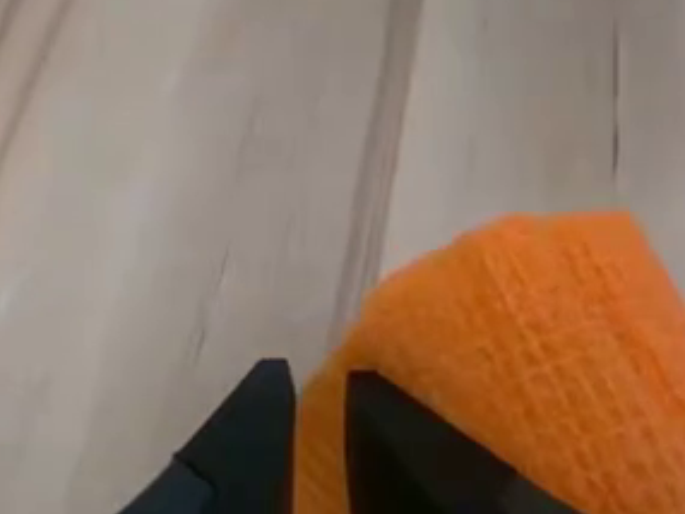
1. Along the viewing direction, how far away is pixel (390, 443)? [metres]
0.082
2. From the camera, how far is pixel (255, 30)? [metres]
0.151
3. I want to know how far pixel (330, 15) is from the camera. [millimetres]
151
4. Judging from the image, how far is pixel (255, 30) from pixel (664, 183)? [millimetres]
78
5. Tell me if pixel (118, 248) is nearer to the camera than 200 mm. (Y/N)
Y
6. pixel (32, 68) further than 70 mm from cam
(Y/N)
Y
